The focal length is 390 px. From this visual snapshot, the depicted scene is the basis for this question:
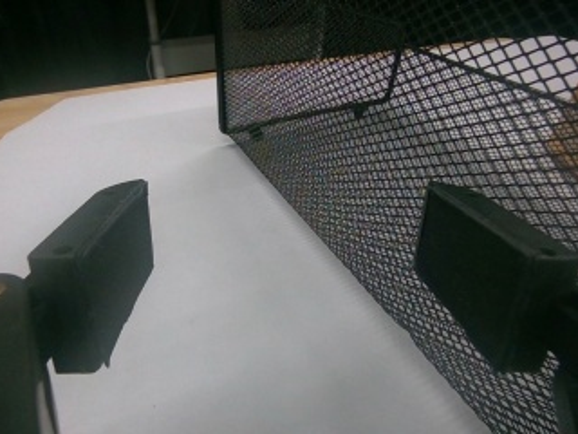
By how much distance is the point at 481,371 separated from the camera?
16.3 cm

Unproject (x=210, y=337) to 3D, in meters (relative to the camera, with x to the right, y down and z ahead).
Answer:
(-0.036, 0.055, 0.176)

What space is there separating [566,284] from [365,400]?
0.343 feet

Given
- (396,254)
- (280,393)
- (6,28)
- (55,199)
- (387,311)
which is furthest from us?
(6,28)

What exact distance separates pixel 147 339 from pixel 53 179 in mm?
166

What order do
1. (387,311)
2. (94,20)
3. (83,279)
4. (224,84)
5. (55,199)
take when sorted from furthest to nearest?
(94,20) > (224,84) > (55,199) > (387,311) > (83,279)

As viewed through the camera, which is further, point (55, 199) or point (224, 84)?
point (224, 84)

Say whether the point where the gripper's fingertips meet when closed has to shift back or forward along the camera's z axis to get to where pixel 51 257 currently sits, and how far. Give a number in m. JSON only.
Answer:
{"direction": "back", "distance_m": 0.040}

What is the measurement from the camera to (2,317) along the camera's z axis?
58 millimetres

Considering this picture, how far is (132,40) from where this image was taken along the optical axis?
148.2 cm

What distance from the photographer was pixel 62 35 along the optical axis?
4.236ft

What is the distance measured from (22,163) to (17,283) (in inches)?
10.82

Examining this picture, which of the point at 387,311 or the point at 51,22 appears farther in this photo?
the point at 51,22

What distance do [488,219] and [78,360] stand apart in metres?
0.090

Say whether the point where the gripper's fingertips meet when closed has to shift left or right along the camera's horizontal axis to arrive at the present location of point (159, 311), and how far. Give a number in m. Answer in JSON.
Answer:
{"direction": "left", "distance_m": 0.059}

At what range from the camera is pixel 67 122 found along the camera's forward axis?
34.7 cm

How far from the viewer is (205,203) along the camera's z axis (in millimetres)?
257

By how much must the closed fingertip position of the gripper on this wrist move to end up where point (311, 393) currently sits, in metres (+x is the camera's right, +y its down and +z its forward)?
(0.012, 0.075, 0.050)

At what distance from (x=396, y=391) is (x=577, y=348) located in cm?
10.3

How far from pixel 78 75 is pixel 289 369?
1564 mm

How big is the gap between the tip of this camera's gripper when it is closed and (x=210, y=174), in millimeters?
188

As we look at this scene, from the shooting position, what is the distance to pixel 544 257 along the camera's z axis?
0.073 metres

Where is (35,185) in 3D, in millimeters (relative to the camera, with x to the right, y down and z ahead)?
(-180, -22, 264)

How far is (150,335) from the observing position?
0.174 m

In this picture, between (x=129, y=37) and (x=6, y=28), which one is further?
(x=129, y=37)

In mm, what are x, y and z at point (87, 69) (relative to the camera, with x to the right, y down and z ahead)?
(-753, -551, 1406)

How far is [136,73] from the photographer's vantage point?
155.8 cm
